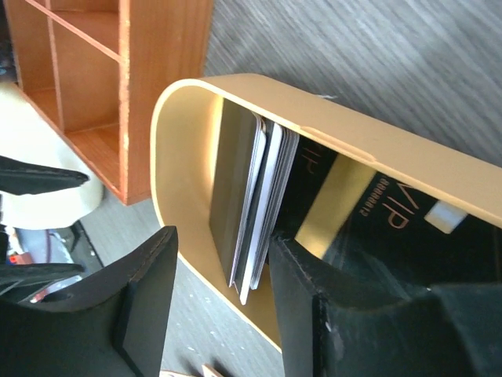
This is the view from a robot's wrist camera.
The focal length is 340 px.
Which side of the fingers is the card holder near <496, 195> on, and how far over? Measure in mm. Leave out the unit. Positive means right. 68
